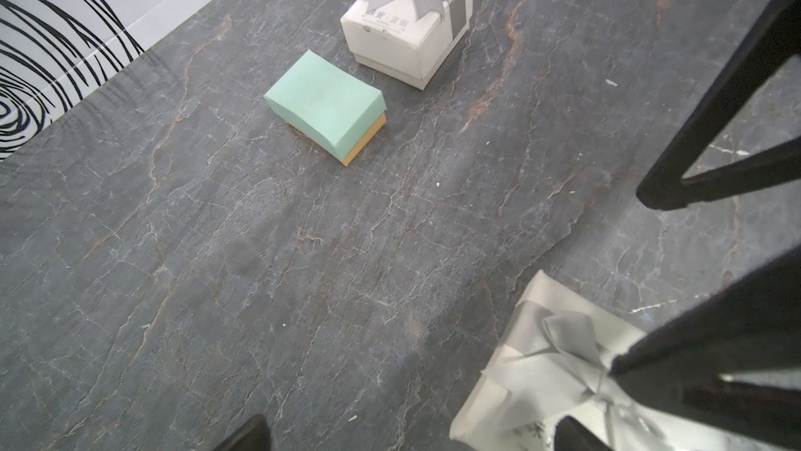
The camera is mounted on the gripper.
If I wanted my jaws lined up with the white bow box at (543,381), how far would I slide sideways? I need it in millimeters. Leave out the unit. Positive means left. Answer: -48
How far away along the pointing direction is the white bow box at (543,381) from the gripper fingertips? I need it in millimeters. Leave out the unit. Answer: 15
